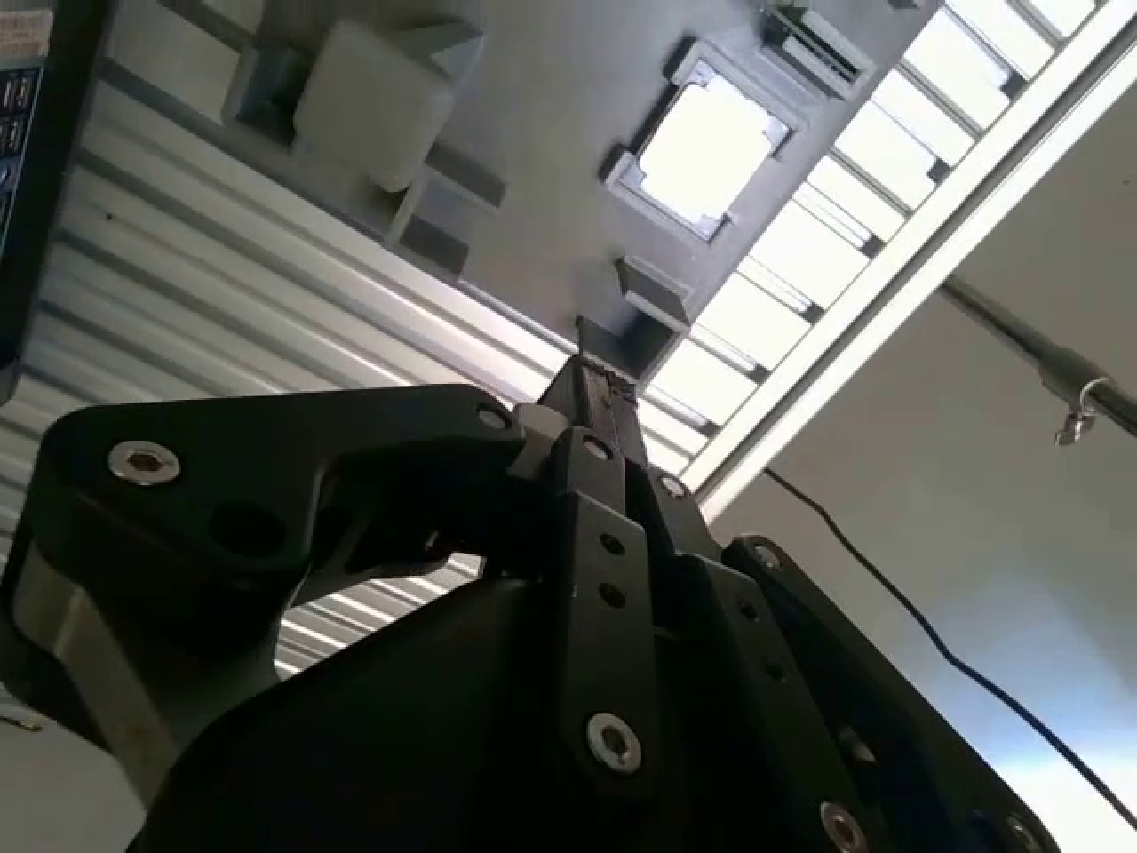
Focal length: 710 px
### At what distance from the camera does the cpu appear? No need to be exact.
28cm

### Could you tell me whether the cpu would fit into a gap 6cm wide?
Yes

